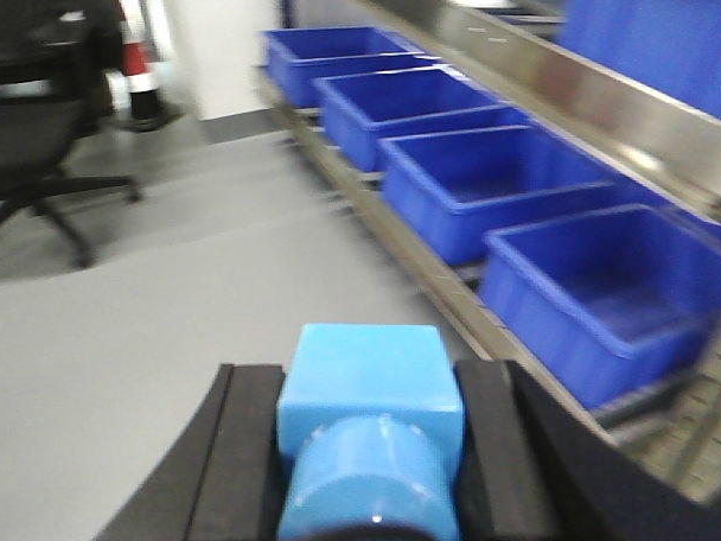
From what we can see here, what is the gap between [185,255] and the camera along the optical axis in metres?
1.925

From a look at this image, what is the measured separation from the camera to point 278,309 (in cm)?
172.3

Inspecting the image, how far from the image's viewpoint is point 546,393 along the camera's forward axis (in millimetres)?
108

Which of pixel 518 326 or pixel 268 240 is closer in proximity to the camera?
pixel 518 326

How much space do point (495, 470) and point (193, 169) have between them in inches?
93.80

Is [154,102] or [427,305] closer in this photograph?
[427,305]

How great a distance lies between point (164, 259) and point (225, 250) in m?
0.195

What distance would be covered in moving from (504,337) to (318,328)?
104.2cm

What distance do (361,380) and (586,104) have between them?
2.637 feet

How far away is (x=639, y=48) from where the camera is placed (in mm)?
701

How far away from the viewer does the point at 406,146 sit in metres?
1.427

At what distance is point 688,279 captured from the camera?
1234mm

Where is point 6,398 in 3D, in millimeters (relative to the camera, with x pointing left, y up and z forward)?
(890, -320, 1512)

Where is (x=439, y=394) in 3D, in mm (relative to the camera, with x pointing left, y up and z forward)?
(-13, -21, 102)

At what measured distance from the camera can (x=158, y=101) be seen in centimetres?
255.5

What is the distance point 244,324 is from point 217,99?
110.7 centimetres

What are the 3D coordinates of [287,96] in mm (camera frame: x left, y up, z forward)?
(241, 572, 1915)

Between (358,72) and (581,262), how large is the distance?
39.82 inches

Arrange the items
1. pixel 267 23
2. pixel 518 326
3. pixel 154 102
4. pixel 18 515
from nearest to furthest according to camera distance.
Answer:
pixel 518 326 < pixel 18 515 < pixel 267 23 < pixel 154 102

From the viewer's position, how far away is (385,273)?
1.831 meters

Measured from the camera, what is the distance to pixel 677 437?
873 mm

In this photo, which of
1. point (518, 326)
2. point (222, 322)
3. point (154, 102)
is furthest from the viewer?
point (154, 102)

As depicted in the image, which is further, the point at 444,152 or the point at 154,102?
the point at 154,102
